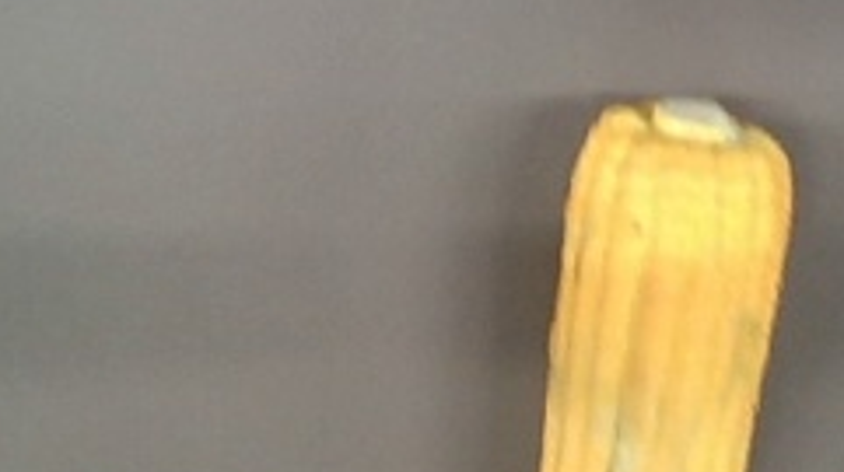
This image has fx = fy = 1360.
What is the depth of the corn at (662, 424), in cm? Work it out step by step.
Actual span: about 4.6 cm
Edges: (548, 405), (752, 439)
Span in pixels = sqrt((752 - 548)^2 + (439 - 405)^2) = 207 px
Distance from the camera = focal length * actual span / span in pixels = 1360 * 4.6 / 207 = 30.2 cm
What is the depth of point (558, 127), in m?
0.324
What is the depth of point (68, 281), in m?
0.337
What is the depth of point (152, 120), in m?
0.327
